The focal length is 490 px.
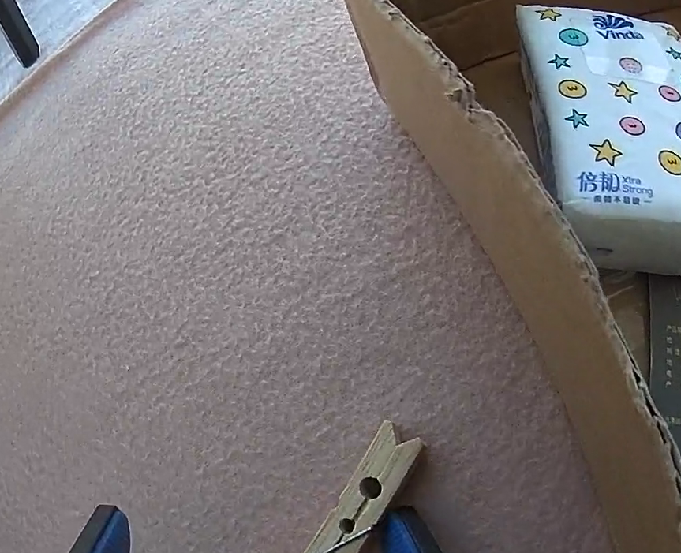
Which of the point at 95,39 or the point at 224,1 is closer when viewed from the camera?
the point at 224,1

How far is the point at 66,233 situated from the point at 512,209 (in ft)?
0.559

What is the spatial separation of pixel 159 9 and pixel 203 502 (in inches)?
9.23

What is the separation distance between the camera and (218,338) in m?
0.144

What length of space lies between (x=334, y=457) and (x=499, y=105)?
0.117 meters

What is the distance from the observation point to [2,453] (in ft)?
0.498

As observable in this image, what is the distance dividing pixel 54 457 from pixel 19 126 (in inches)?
7.31

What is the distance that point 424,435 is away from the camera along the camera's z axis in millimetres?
121

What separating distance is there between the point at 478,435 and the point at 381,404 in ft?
0.090

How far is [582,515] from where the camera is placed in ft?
0.341

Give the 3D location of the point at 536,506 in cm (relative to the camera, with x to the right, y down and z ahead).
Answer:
(5.3, 5.5, 10.8)

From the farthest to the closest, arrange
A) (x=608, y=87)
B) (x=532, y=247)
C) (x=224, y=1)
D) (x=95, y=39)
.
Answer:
(x=95, y=39)
(x=224, y=1)
(x=608, y=87)
(x=532, y=247)

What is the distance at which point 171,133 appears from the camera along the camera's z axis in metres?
0.180

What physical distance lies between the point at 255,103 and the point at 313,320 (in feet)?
0.290

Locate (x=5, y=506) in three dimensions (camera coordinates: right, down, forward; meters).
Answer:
(-0.133, 0.087, 0.144)

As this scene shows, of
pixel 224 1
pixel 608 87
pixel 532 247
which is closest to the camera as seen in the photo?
pixel 532 247

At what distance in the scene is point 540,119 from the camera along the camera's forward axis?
114 millimetres

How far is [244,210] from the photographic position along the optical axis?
0.158 meters

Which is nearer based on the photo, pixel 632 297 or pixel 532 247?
pixel 532 247

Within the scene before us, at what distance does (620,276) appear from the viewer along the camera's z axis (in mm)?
116

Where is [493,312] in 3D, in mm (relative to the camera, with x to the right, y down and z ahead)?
(42, 8, 128)

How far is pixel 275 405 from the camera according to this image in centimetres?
13.3

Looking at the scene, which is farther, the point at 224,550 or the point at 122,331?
the point at 122,331
